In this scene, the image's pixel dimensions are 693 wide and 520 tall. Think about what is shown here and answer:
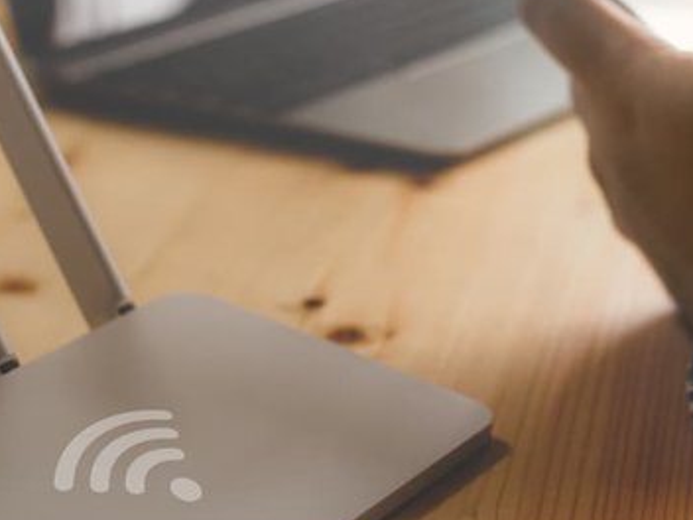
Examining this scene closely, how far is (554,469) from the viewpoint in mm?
484

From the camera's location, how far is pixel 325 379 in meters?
0.51

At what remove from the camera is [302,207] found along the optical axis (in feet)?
2.32

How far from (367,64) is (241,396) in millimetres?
380

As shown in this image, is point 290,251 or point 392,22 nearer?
point 290,251

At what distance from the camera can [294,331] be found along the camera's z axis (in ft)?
1.77

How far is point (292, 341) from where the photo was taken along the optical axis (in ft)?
1.75

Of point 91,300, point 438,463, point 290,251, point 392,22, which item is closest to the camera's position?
point 438,463

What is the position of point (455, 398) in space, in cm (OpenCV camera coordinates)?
(4, 5, 50)

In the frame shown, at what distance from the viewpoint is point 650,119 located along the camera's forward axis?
1.87 ft

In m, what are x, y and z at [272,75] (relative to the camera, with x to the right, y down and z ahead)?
(-0.04, -0.11, 0.83)

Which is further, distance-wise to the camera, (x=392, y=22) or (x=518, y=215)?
(x=392, y=22)

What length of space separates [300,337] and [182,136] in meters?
0.30

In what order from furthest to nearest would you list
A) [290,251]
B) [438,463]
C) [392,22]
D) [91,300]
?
[392,22] > [290,251] > [91,300] > [438,463]

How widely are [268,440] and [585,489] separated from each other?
0.11 m

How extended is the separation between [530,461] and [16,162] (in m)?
0.23

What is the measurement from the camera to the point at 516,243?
0.66 meters

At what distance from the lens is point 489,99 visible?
793 mm

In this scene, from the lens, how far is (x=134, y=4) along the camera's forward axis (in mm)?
873

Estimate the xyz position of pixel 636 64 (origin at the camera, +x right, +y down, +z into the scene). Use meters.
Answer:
(0.12, -0.08, 0.58)

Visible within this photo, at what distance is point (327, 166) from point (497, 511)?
1.07 ft

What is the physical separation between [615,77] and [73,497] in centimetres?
30

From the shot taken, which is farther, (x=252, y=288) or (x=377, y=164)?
(x=377, y=164)
